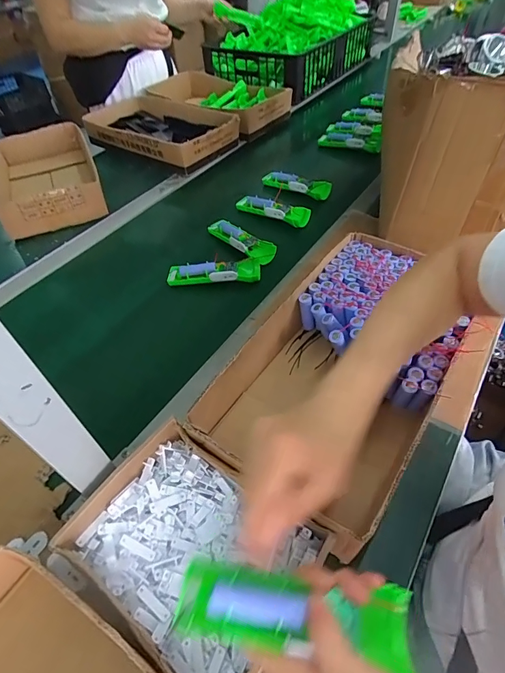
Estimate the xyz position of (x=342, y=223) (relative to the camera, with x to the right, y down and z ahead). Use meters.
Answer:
(0.171, -0.216, 0.737)

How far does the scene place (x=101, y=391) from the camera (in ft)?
2.503

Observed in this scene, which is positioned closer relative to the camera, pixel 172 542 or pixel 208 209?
pixel 172 542

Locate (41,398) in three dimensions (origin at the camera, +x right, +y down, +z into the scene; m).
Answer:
(-0.163, 0.048, 0.297)

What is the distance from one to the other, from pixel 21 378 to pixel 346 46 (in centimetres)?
140.7

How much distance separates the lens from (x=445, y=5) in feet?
6.379

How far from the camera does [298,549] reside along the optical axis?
361mm

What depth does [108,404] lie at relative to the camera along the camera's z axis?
771 millimetres

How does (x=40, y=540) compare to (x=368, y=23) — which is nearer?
(x=40, y=540)

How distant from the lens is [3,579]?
0.353m

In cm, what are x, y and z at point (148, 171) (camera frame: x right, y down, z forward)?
(-26.4, -41.7, 97.7)

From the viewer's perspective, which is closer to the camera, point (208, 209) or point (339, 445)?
point (339, 445)

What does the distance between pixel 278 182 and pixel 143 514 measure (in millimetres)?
715

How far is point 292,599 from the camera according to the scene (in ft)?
0.880

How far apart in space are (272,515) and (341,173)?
981mm

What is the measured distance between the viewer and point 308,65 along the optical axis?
3.534 ft

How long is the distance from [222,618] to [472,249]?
0.379 meters

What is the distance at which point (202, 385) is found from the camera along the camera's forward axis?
1.710 ft

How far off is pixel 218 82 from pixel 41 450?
117.5 centimetres

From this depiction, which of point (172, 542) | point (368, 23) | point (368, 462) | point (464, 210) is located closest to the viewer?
point (172, 542)

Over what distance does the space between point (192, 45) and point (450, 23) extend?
1869 mm

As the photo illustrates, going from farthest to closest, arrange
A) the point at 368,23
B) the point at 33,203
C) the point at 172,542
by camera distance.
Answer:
the point at 368,23 → the point at 33,203 → the point at 172,542

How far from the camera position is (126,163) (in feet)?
3.296
